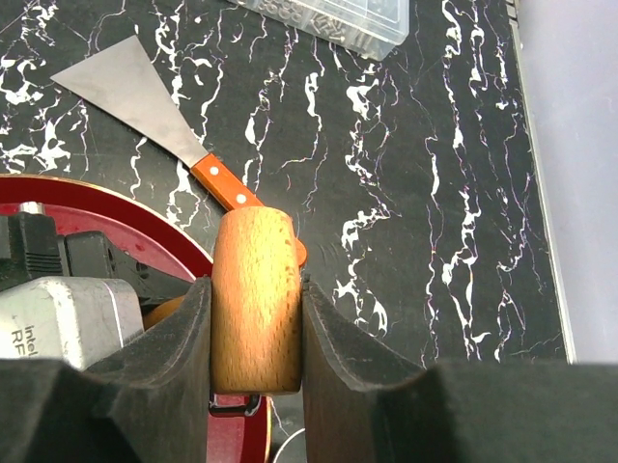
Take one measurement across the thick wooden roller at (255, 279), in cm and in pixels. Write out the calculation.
True span ≈ 5.9 cm
Endpoints: (255, 206), (255, 393)
Apparent span = 393 - 206 = 187 px
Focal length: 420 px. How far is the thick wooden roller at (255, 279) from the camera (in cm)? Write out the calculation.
Distance from the camera = focal length × true span / apparent span = 420 × 5.9 / 187 = 13.3 cm
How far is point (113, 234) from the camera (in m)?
0.287
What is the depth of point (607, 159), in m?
0.460
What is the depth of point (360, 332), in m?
0.096
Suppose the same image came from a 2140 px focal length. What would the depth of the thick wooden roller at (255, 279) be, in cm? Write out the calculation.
Distance from the camera = focal length × true span / apparent span = 2140 × 5.9 / 187 = 67.5 cm
